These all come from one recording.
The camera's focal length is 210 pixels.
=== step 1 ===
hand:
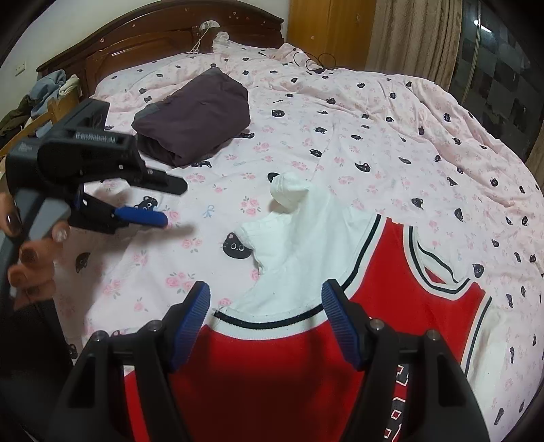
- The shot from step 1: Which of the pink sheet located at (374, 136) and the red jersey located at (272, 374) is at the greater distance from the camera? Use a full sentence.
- For the pink sheet located at (374, 136) versus the red jersey located at (272, 374), the deeper object is the pink sheet.
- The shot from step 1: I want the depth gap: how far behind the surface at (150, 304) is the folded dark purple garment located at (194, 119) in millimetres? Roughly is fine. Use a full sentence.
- From the camera, the folded dark purple garment located at (194, 119) is more distant than the surface at (150, 304) by 133mm.
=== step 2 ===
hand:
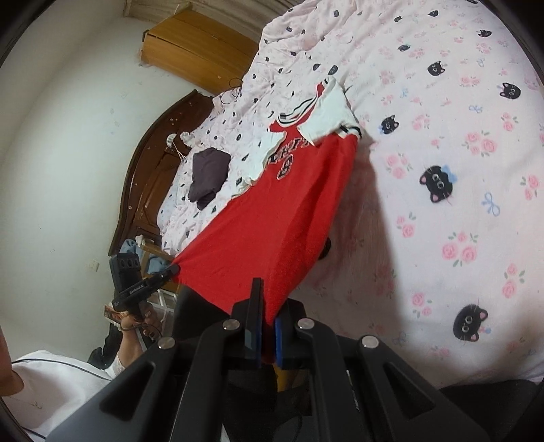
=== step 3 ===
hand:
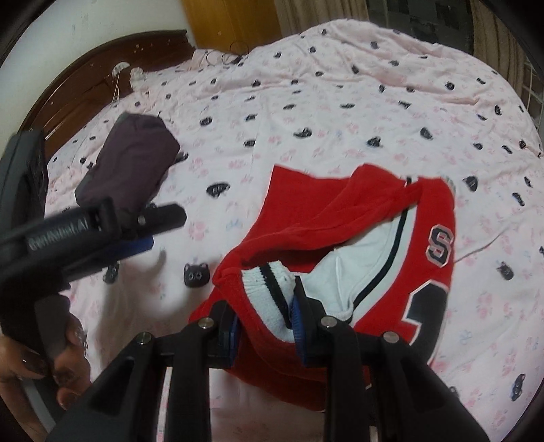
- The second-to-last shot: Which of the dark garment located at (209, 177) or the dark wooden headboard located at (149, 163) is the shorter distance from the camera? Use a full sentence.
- Between the dark garment located at (209, 177) and the dark wooden headboard located at (149, 163), the one closer to the camera is the dark garment.
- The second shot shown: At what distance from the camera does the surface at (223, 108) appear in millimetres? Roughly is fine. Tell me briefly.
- The surface at (223, 108) is at a depth of 1444mm.
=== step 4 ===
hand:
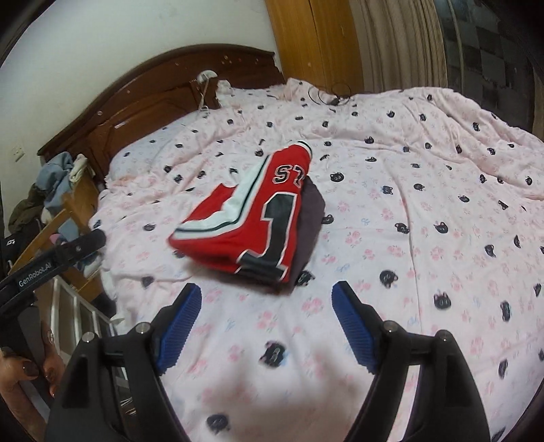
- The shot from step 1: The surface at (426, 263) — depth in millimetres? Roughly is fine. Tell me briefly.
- The depth at the surface at (426, 263) is 202mm.
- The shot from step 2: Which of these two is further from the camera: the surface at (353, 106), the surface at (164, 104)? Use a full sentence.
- Comparing the surface at (353, 106) with the surface at (164, 104), the object at greater depth is the surface at (164, 104).
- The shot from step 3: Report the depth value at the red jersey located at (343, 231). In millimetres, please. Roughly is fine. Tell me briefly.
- The depth of the red jersey located at (343, 231) is 144mm.
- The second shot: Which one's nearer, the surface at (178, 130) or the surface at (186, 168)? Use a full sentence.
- In the depth comparison of the surface at (178, 130) and the surface at (186, 168), the closer one is the surface at (186, 168).
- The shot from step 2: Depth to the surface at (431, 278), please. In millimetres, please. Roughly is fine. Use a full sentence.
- Judging by eye, the surface at (431, 278) is 118mm from the camera.
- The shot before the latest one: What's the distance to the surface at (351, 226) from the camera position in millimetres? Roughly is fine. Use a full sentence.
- The distance from the camera to the surface at (351, 226) is 146mm.
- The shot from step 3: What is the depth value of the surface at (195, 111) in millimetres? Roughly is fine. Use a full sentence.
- The surface at (195, 111) has a depth from the camera of 543mm.
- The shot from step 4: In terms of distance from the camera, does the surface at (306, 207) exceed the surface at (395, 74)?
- no
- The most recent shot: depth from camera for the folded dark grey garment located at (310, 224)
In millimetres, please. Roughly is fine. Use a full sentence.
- The image puts the folded dark grey garment located at (310, 224) at a depth of 304mm.
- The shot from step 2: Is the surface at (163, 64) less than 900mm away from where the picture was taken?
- no
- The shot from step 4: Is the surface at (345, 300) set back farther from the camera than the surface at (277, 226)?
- no
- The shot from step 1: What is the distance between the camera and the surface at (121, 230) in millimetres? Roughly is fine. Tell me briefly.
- The surface at (121, 230) is at a depth of 202mm.
